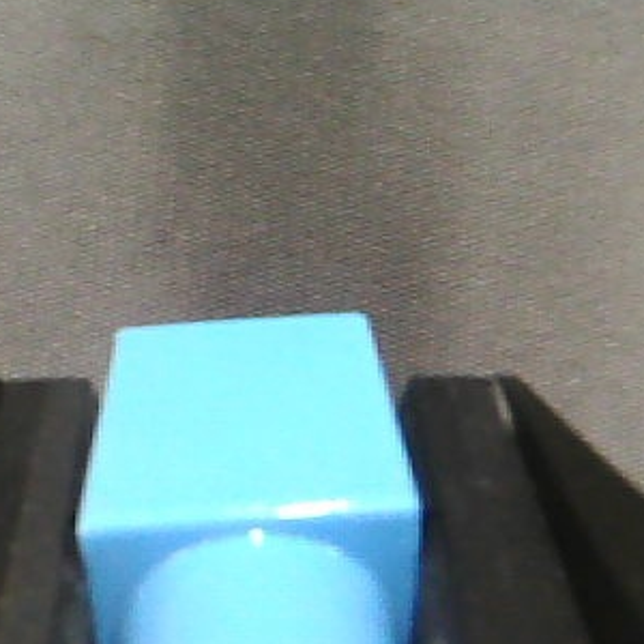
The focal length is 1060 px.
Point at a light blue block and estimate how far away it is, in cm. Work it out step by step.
Location: (252, 511)
Endpoints: (80, 515), (419, 517)
Apparent size = sqrt((419 - 80)^2 + (517 - 515)^2) = 339 px
Physical size: about 2.7 cm
Distance from the camera = focal length * physical size / apparent size = 1060 * 2.7 / 339 = 8.4 cm
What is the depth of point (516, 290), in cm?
26.7
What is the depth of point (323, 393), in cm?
9.8
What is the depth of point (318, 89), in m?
0.270
